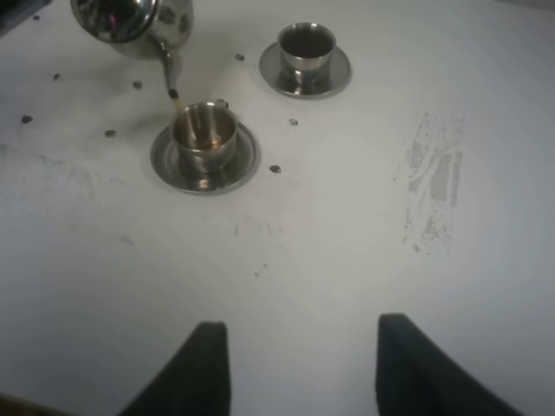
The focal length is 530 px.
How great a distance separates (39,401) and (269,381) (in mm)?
152

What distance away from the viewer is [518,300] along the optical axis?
1.334 feet

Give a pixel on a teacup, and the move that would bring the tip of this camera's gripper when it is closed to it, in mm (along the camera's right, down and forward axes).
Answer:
(205, 130), offset (-69, -101, 356)

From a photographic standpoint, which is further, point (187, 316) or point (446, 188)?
point (446, 188)

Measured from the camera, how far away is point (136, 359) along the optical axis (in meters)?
0.37

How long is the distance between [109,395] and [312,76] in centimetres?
34.4

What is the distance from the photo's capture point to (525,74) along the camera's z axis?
0.57m

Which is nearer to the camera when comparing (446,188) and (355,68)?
(446,188)

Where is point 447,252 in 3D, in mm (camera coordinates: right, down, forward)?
(136, 35, 430)

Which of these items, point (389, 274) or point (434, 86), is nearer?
point (389, 274)

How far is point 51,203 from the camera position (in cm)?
44.7

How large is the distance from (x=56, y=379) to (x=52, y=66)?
0.34 m

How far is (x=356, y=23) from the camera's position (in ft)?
2.02

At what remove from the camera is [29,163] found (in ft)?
1.55

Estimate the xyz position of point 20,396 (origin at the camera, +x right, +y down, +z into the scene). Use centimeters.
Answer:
(-17.2, 12.4, 35.4)

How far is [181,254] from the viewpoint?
42.1cm

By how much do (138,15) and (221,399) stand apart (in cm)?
33.0

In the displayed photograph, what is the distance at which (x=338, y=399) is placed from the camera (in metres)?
0.36
